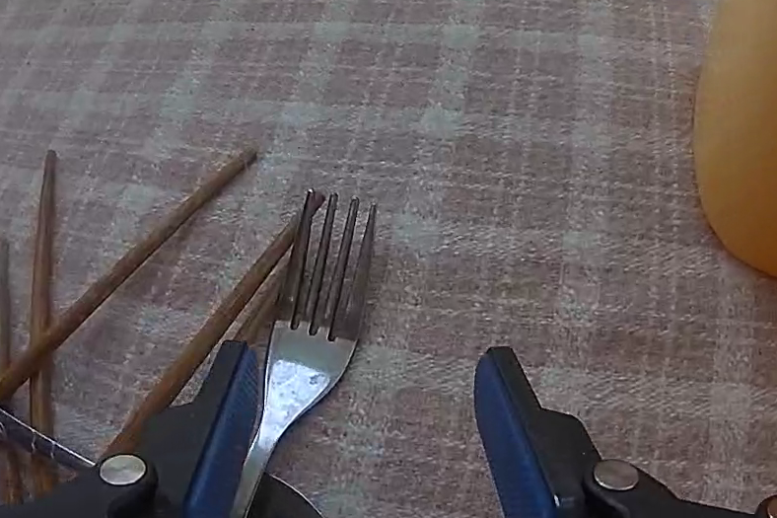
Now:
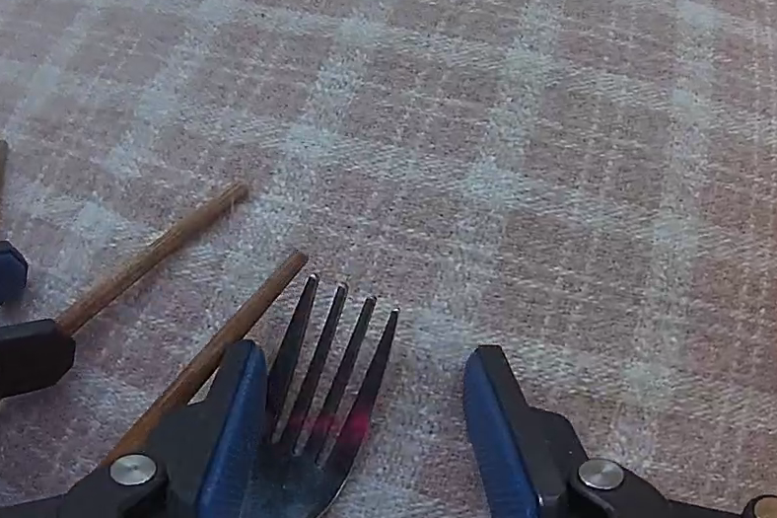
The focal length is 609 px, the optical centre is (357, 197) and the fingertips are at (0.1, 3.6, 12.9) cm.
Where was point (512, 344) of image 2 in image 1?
[470, 231]
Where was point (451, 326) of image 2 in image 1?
[421, 224]
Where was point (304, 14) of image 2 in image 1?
[284, 24]
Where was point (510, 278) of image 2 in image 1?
[462, 185]
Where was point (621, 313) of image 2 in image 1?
[554, 198]
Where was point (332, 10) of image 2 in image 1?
[306, 18]
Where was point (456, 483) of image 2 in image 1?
[441, 340]
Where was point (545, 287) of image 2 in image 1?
[491, 187]
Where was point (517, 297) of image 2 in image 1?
[469, 197]
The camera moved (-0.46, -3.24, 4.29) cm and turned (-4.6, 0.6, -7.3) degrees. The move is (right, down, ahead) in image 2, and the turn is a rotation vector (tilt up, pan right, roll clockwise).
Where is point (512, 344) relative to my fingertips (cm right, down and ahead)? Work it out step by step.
Match in image 1: (470, 231)
Lens distortion: small
Without the rotation = (470, 231) rotated by (4.6, -0.6, 7.3) degrees = (461, 196)
Parallax in y = 196 - 344 = -148 px
Pixels from centre = 196 - 197 = -1 px
Depth = (focal length · move down - pixels from centre · move ahead) / parallax = (609 · (-3.24) - (-1) · 4.29) / (-148) = (-1973.16 - (-4.29)) / (-148) = -1968.87 / (-148) = 13.3 cm
Right of the camera ≈ 3.5 cm
Down from the camera ≈ 3.4 cm
From the fingertips = (right, down, depth) - fingertips = (3.5, 3.4, 13.3) - (0.1, 3.6, 12.9) = (3.4, -0.2, 0.4) cm
Between the fingers? maybe
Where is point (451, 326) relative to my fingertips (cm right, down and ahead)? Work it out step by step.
Match in image 1: (421, 224)
Lens distortion: small
Without the rotation = (421, 224) rotated by (4.6, -0.6, 7.3) degrees = (414, 183)
Parallax in y = 183 - 326 = -143 px
Pixels from centre = 183 - 197 = -14 px
Depth = (focal length · move down - pixels from centre · move ahead) / parallax = (609 · (-3.24) - (-14) · 4.29) / (-143) = (-1973.16 - (-60.06)) / (-143) = -1913.1 / (-143) = 13.4 cm
Right of the camera = (x - centre x) · depth / focal length = (451 - 357) · 13.4 / 609 = 2.1 cm
Down from the camera = (y - centre y) · depth / focal length = (326 - 197) · 13.4 / 609 = 2.8 cm
From the fingertips = (right, down, depth) - fingertips = (2.1, 2.8, 13.4) - (0.1, 3.6, 12.9) = (2.0, -0.8, 0.5) cm
Between the fingers? maybe
